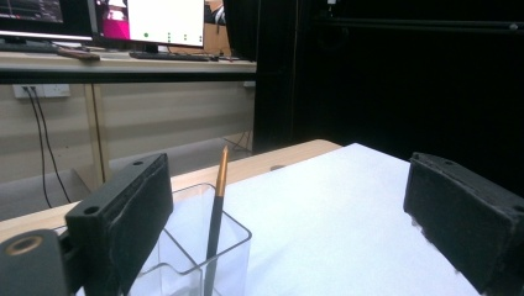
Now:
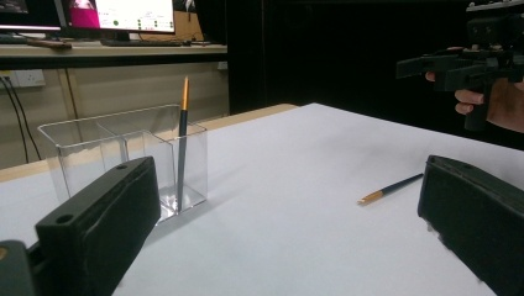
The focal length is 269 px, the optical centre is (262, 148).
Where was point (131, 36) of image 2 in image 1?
[160, 48]
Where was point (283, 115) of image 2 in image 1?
[324, 160]
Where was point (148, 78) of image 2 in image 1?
[173, 92]
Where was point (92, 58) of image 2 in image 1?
[117, 74]
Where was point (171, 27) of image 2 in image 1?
[200, 41]
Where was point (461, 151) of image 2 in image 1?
out of view
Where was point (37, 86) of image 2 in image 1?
[62, 97]
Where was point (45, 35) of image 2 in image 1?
[76, 44]
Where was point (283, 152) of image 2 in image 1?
[333, 225]
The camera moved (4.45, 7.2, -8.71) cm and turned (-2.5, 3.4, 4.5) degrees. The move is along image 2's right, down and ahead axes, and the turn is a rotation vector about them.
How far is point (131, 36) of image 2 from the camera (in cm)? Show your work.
In image 1: (160, 48)
Lens distortion: small
Without the rotation = (160, 48) rotated by (2.5, -3.4, -4.5) degrees = (131, 41)
Disparity in y = 41 − 36 = 5 px, too small to triangulate
Depth ≈ 177.9 cm
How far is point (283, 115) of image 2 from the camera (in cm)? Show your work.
In image 1: (324, 160)
Lens distortion: small
Without the rotation = (324, 160) rotated by (2.5, -3.4, -4.5) degrees = (308, 144)
Disparity in y = 144 − 115 = 29 px
Pixels from centre = 144 − 148 = -4 px
Depth = (focal length × move down − pixels from centre × move ahead) ÷ disparity = (269 × 7.2 − (-4) × (-8.71)) ÷ 29 = (1936.8 − 34.84) ÷ 29 = 1901.96 ÷ 29 = 65.6 cm
